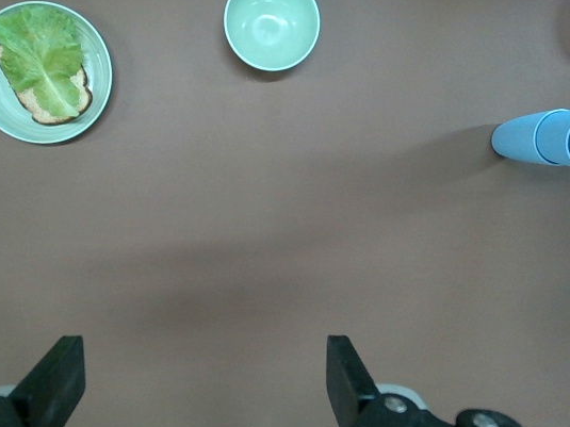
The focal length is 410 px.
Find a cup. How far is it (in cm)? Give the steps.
Position in the image: (514, 138)
Opposite edges: (524, 161), (530, 114)
Size in the image = sqrt((530 - 524)**2 + (161 - 114)**2) = 47 px
Real size ~ 7.0 cm
Depth = focal length * real size / size in the image = 410 * 7.0 / 47 = 61.1 cm
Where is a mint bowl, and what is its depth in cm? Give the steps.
Position in the image: (273, 21)
Opposite edges: (224, 21), (320, 21)
Size in the image = 320 - 224 = 96 px
Real size ~ 13.7 cm
Depth = focal length * real size / size in the image = 410 * 13.7 / 96 = 58.5 cm
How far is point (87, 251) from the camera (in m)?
0.635
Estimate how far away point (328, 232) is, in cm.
66.0
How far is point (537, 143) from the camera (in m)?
0.567
